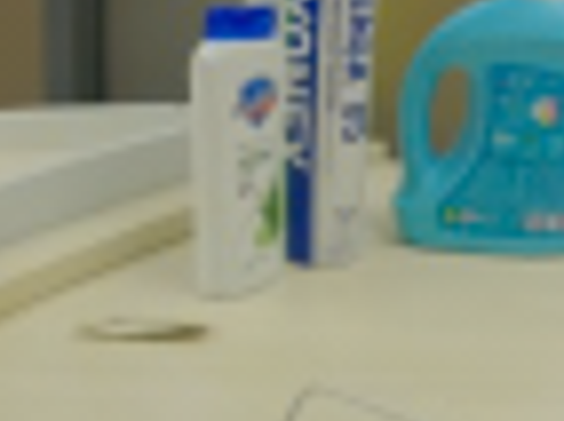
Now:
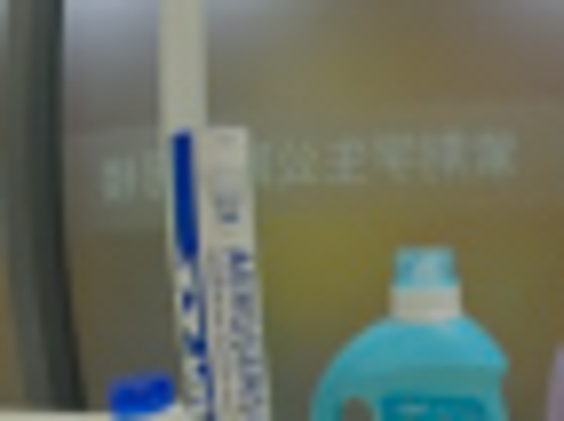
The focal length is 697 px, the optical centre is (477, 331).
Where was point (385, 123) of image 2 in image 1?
out of view
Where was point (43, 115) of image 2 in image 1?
out of view
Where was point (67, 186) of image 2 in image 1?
out of view
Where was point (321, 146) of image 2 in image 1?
out of view
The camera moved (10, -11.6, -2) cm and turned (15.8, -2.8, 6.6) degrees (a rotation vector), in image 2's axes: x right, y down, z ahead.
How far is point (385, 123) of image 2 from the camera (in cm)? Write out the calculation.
In image 1: out of view, so can't triangulate
Depth by eye ≈ 90.1 cm
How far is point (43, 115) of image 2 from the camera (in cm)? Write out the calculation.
In image 1: out of view, so can't triangulate
Depth by eye ≈ 82.0 cm
